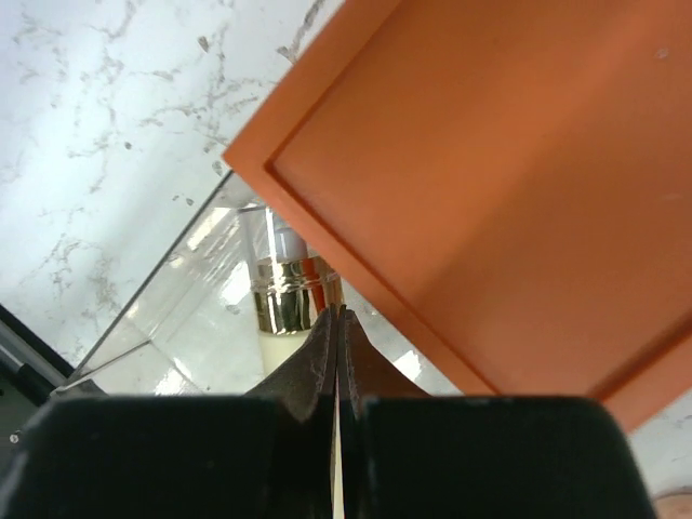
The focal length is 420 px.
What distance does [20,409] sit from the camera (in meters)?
0.362

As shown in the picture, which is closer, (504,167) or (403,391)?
(403,391)

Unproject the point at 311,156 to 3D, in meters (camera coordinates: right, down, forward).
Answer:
(-0.011, -0.035, 0.144)

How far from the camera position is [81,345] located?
35.3cm

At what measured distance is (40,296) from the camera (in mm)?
354

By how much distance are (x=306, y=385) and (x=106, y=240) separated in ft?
1.018

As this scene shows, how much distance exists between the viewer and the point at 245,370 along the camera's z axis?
1.072 feet

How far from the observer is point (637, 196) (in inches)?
5.04

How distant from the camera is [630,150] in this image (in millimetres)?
127

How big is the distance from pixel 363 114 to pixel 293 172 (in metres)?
0.031

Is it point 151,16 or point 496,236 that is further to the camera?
point 151,16

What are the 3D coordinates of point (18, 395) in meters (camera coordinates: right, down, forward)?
(-0.281, 0.116, 0.363)

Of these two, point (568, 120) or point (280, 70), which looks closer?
point (568, 120)

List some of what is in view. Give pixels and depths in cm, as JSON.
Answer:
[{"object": "drawer", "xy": [185, 313], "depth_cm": 32.9}]

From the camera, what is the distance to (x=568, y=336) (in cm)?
13.7

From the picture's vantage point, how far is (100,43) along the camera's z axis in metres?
0.307

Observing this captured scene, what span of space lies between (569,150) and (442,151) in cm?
3.8

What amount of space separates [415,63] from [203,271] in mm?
238
